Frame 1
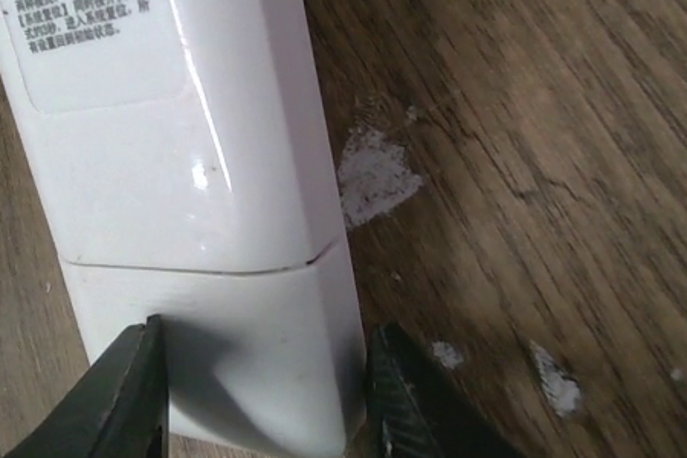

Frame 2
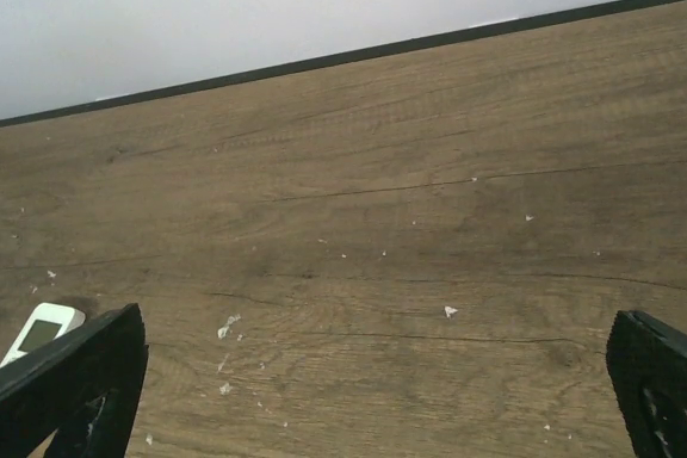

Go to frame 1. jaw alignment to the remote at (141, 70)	Left 2.2 centimeters and up 4.4 centimeters
